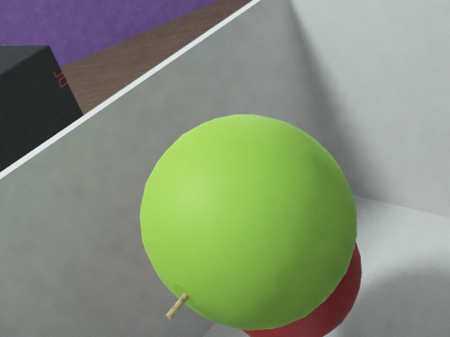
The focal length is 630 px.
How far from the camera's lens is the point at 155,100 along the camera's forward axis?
1.132 feet

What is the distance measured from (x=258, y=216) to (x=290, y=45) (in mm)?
235

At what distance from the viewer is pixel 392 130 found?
41.1 centimetres

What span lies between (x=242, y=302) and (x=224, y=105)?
0.19m

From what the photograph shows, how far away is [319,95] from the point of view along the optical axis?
0.44 metres

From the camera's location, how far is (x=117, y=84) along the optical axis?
317.0 cm

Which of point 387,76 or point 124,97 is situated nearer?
point 124,97

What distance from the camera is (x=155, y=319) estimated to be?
372 millimetres

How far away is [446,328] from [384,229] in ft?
0.32

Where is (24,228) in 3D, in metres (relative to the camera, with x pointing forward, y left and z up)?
(0.303, 0.096, -0.029)

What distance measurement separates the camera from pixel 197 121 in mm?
369

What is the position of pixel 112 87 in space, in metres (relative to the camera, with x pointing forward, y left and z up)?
(3.162, 0.565, 0.407)

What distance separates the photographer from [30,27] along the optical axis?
11.736ft

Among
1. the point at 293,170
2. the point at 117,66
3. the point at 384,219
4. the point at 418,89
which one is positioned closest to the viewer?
the point at 293,170

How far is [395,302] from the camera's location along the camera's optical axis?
14.80 inches

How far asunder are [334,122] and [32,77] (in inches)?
8.14

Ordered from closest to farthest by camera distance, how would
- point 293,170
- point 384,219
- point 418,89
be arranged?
point 293,170 < point 418,89 < point 384,219

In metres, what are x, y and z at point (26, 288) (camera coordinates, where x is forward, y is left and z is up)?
(0.309, 0.097, -0.059)

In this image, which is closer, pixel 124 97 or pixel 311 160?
pixel 311 160

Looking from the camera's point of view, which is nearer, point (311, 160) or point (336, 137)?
point (311, 160)

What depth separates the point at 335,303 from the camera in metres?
0.28

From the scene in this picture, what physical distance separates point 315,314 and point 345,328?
0.10m

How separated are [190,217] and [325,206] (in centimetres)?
4.6
